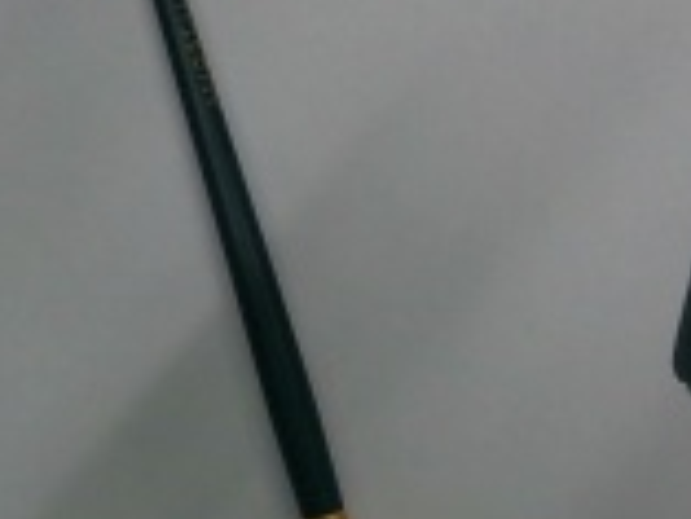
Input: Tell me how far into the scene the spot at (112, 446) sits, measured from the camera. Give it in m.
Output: 0.162 m
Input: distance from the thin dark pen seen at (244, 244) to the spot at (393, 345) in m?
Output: 0.031 m
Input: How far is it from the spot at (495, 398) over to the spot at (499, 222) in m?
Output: 0.031 m
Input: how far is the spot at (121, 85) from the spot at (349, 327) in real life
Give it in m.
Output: 0.059 m
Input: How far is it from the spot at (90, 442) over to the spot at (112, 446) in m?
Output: 0.004 m
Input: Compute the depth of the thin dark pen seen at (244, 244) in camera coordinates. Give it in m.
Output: 0.166 m
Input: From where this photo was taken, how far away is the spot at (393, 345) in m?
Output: 0.170 m
